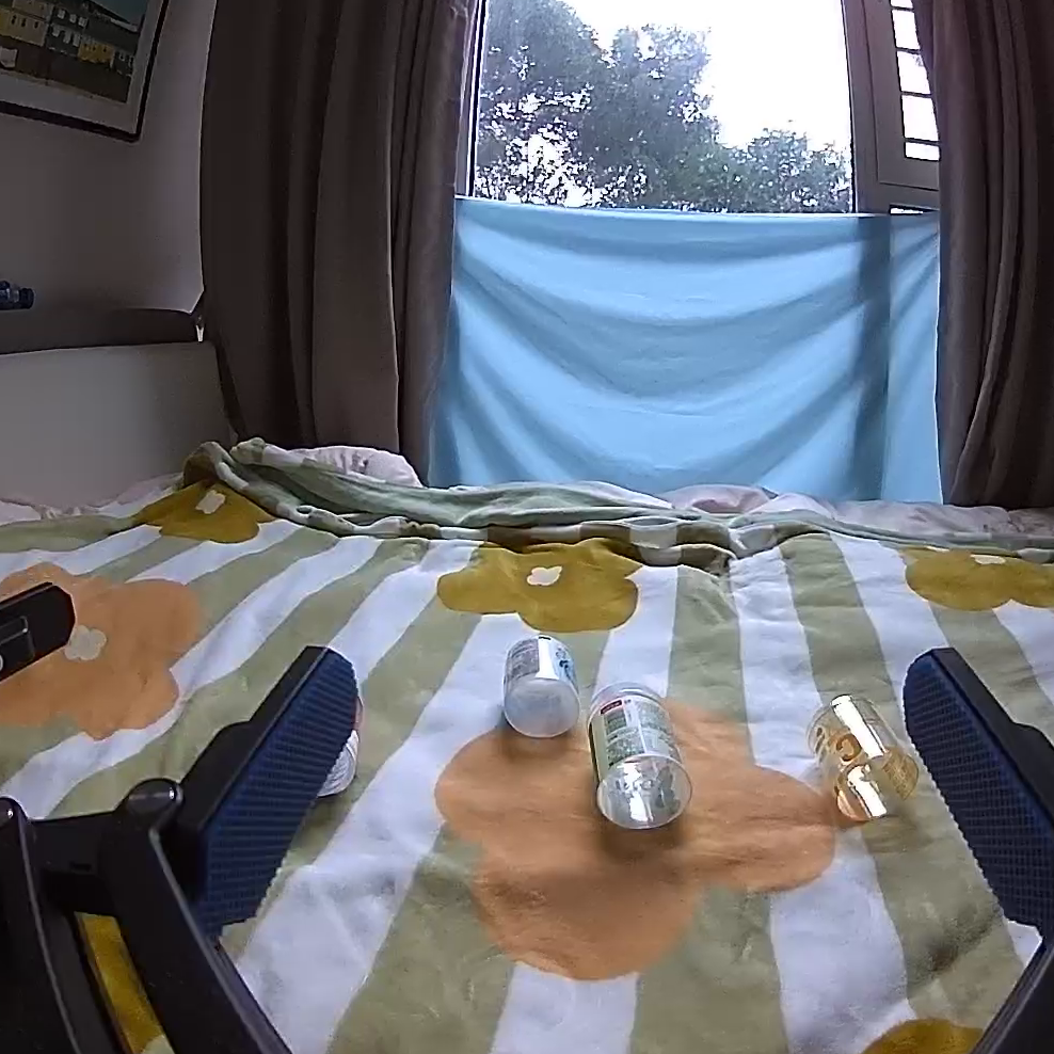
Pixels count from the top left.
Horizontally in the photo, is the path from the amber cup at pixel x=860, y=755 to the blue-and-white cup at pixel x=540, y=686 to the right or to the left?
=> Left.
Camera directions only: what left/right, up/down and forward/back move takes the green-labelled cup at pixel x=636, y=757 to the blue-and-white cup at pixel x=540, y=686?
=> Left: 2.9 in, up: 0.4 in, forward: 4.4 in.
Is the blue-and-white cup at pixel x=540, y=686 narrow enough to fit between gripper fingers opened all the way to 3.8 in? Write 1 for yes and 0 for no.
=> 1
